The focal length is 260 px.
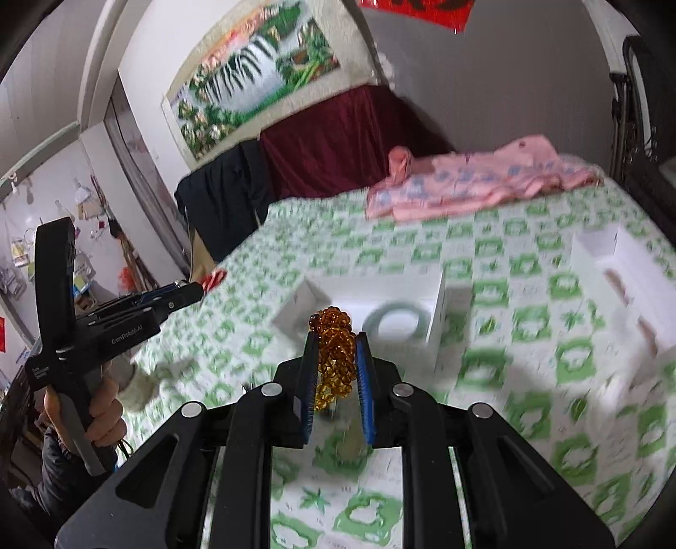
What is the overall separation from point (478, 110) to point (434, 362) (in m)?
0.737

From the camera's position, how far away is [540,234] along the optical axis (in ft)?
0.928

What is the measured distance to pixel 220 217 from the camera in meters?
1.029

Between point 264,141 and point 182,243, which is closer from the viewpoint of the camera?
point 264,141

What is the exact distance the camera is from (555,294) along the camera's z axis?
0.668 feet

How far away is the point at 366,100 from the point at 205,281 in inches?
23.82

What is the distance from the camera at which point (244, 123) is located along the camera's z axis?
90.9 centimetres

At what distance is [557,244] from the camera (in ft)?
0.829

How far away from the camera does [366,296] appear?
31.8cm

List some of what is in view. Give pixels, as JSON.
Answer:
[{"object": "amber bead bracelet", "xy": [333, 346]}, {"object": "white box lid", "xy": [625, 270]}]

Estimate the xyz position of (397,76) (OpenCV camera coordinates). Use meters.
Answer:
(0.189, -0.611, 0.602)

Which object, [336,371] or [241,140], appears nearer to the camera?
[336,371]

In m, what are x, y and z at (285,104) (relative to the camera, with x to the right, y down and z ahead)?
(-0.183, -0.629, 0.782)

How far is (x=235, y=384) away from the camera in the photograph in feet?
0.950

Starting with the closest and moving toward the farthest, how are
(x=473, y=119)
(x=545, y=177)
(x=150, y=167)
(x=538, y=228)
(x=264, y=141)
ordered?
(x=538, y=228) < (x=545, y=177) < (x=473, y=119) < (x=264, y=141) < (x=150, y=167)

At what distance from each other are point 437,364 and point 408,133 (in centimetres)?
66.3

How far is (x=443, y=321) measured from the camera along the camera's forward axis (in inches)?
9.66

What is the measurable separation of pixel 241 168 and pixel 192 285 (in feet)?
2.899
